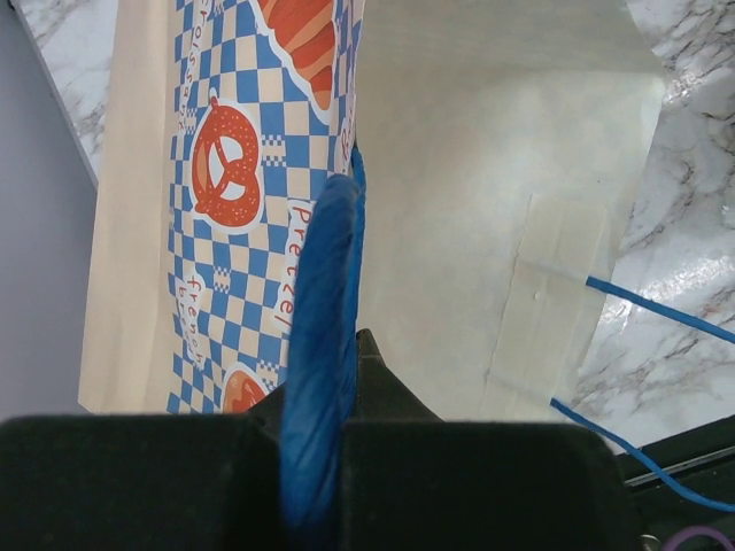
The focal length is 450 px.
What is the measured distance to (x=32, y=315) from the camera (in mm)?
367

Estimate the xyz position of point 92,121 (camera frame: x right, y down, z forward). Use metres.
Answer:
(-0.275, -0.158, 0.440)

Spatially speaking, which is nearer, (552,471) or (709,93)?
(552,471)

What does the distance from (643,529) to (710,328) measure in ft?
0.616

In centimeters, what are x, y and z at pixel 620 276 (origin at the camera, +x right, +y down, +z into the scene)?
(21.6, -0.4, 38.5)

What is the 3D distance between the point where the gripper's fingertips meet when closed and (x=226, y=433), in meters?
0.115

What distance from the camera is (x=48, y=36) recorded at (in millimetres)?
441

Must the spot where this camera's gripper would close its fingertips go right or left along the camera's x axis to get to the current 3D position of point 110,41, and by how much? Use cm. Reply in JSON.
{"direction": "left", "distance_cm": 24.6}

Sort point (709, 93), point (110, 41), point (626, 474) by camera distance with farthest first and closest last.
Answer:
point (110, 41) > point (626, 474) > point (709, 93)

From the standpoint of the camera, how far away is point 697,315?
380mm

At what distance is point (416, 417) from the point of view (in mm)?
79

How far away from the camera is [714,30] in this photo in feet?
1.191

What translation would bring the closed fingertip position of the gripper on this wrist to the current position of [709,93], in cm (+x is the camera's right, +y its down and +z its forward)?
(28.5, -17.3, 21.8)

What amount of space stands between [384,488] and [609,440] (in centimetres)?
44.2

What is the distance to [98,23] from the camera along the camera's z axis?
0.433 metres

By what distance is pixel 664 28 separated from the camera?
0.368 meters

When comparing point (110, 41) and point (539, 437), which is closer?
point (539, 437)

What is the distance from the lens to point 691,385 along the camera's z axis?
38.4 centimetres

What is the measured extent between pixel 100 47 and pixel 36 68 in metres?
0.083

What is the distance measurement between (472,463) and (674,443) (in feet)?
1.511

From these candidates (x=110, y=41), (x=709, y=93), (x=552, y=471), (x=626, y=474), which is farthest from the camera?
(x=110, y=41)

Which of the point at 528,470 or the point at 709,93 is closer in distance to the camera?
the point at 528,470

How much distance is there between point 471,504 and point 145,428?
0.081ft

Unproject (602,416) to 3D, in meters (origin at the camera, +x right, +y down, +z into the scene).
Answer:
(0.206, 0.120, 0.396)

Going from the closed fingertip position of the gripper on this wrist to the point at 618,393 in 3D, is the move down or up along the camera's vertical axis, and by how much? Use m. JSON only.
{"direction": "down", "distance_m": 0.080}

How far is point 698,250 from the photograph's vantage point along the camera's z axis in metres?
0.376

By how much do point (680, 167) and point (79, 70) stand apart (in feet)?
1.844
